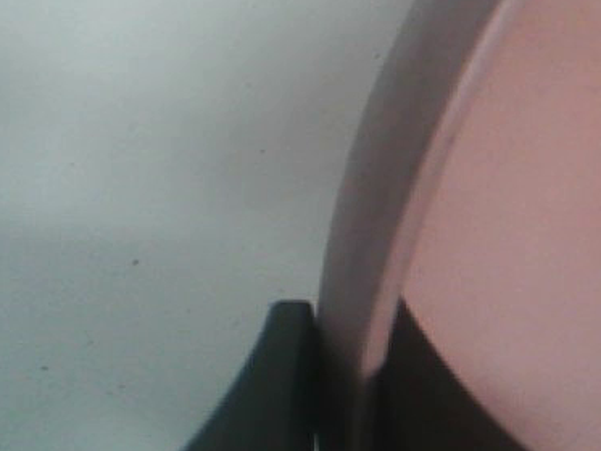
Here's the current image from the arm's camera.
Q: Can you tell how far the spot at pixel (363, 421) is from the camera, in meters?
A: Depth: 0.087 meters.
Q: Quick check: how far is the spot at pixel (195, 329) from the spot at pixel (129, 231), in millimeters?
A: It comes to 37 millimeters.
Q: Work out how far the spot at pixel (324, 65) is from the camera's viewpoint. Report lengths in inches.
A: Somewhere near 8.0 inches.
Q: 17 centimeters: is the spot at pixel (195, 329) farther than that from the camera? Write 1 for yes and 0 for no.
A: 1
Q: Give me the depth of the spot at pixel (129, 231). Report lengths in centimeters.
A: Around 19.8 centimeters.
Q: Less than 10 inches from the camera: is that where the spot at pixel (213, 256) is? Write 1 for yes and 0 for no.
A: 1
